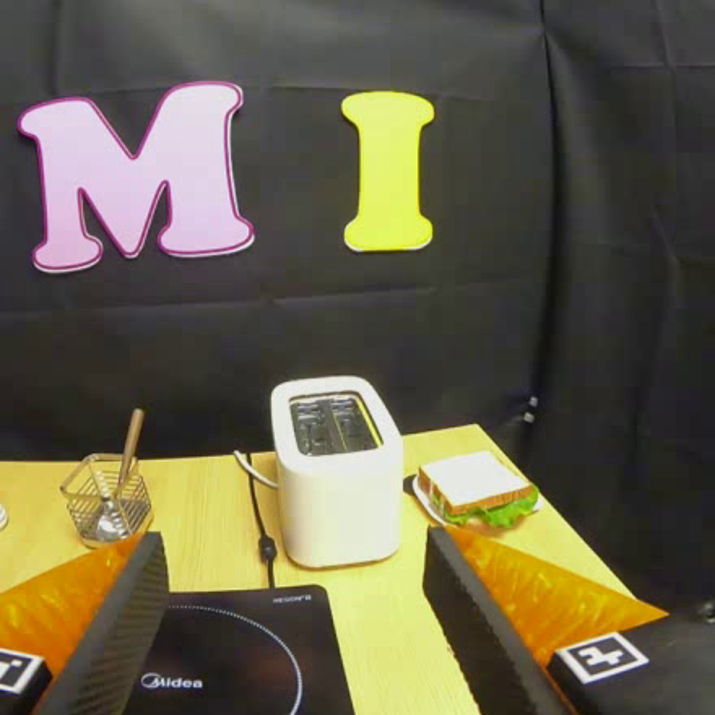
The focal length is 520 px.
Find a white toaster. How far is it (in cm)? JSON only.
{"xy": [332, 428], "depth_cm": 54.8}
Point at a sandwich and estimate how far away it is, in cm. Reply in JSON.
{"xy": [476, 493], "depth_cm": 54.5}
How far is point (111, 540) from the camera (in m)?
0.55
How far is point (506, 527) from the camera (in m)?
0.52
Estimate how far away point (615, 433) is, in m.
0.86
